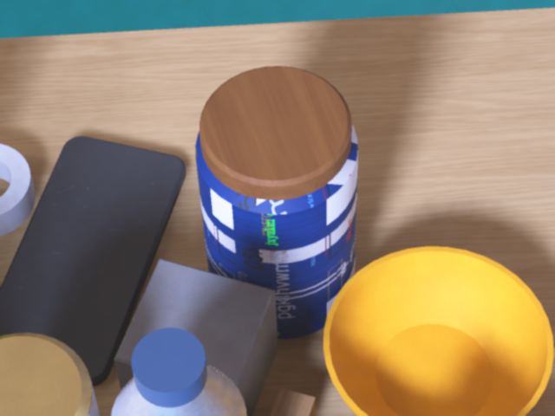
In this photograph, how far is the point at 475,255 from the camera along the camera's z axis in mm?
817

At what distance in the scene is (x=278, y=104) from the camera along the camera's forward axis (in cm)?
74.4

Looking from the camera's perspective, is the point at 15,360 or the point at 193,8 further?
the point at 193,8

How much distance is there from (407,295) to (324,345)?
0.07m

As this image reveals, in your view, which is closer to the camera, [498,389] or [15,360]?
[15,360]

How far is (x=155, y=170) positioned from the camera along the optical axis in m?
0.89

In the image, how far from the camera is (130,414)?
65.4cm

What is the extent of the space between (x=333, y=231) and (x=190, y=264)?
0.13 metres

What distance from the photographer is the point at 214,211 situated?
75.5cm

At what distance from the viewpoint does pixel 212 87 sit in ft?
3.07

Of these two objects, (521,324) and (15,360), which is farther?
(521,324)

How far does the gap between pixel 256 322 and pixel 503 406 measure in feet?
0.44

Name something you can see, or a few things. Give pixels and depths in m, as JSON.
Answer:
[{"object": "bowl", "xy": [438, 337], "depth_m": 0.828}]

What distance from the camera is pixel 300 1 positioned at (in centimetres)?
215.8

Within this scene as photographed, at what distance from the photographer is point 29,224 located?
2.861 feet

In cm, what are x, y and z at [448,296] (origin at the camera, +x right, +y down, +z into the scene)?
(9.1, 4.7, 83.1)

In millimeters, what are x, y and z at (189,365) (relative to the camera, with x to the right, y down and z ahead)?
(-35, 63, 629)

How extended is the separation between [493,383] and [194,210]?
0.645ft
